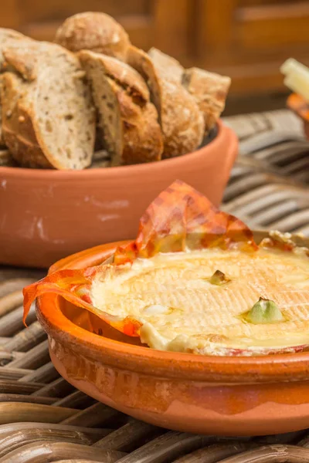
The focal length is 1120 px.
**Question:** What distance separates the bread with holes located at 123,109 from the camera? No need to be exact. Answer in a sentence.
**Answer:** Relative to the camera, the bread with holes located at 123,109 sits at a depth of 79 cm.

